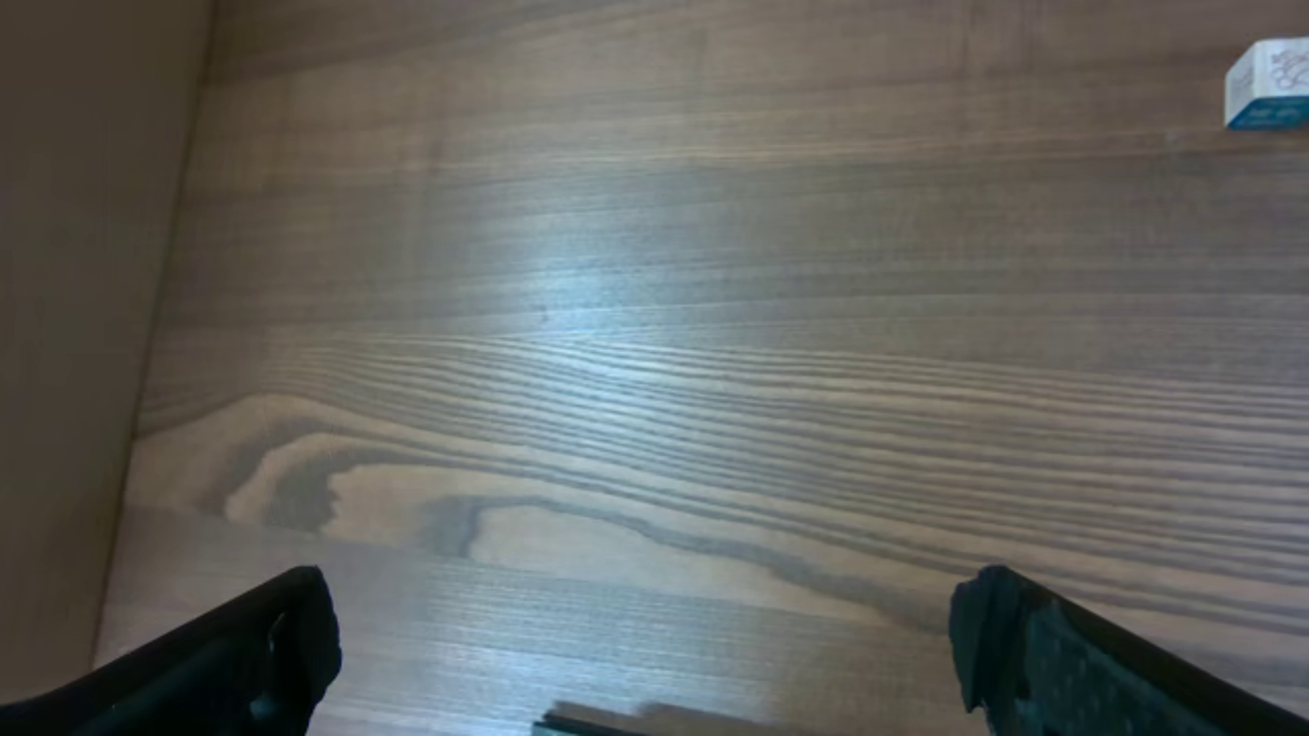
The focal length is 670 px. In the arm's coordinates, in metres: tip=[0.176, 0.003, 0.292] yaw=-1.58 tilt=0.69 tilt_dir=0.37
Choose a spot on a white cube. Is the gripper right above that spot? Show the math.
White cube: pixel (1271, 72)
Going straight down, the gripper lands at: (809, 518)
Error right in the image ≈ 0.231 m
Error up in the image ≈ 0.219 m
Image right, in the arm's axes = (cos(yaw), sin(yaw)) = (cos(-1.58), sin(-1.58)) = (-0.009, -1.000)
Image up, in the arm's axes = (-sin(yaw), cos(yaw)) = (1.000, -0.009)
Move = error right × image right + error up × image up = 0.231 × (-0.009, -1.000) + 0.219 × (1.000, -0.009) = (0.217, -0.233) m
Target = tip + move = (0.176, 0.003) + (0.217, -0.233) = (0.393, -0.230) m
Length of the move = √(0.217² + (-0.233)²) = 0.318 m
Lined up (within 0.02 m)? 0.318 ≥ 0.02, so no
